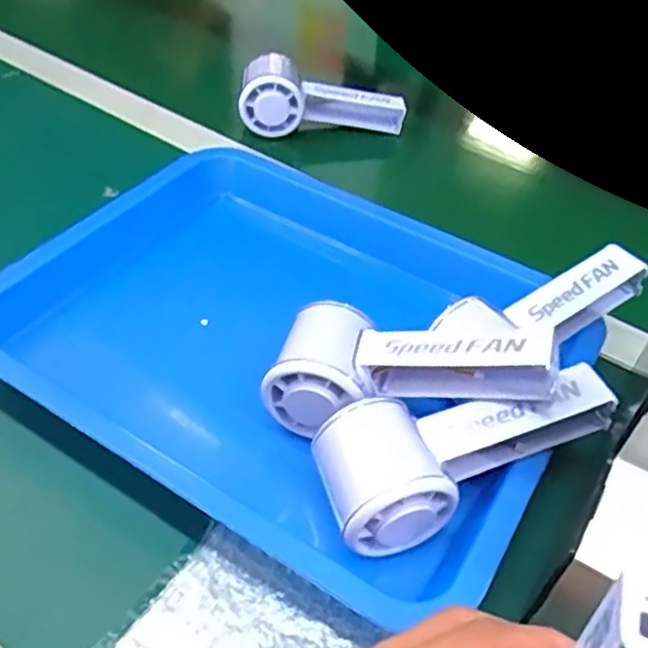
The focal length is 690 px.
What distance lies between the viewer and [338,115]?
2.155 ft

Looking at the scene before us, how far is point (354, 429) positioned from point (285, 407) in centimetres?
5.6

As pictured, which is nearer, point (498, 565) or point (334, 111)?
point (498, 565)

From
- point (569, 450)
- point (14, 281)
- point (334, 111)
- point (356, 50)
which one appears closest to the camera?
point (569, 450)

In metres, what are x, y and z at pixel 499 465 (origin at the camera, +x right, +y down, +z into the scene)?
(0.091, 0.073, 0.354)

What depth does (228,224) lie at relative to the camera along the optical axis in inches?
21.72

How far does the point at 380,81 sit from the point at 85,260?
76.2cm

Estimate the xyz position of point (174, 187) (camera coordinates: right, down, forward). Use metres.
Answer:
(-0.111, -0.102, 0.512)

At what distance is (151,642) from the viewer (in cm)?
30.4

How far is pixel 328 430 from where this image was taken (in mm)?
341

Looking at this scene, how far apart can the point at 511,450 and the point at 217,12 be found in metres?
1.79

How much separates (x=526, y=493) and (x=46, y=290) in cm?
31.7

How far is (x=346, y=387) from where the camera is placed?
0.36 meters

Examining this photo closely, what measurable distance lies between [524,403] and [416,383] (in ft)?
0.19

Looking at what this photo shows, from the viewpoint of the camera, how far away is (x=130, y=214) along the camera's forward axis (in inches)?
19.27

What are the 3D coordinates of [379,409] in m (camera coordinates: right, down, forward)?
(0.027, 0.041, 0.334)

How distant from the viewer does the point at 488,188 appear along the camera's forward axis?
1.46 metres

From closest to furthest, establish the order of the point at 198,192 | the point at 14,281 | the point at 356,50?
the point at 14,281, the point at 198,192, the point at 356,50

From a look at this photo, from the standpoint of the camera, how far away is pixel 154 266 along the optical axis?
513mm

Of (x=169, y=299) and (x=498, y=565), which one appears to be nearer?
(x=498, y=565)

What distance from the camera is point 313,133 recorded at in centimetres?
67.5

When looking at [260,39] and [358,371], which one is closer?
[358,371]

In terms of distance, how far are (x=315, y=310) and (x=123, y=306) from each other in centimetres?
17.4
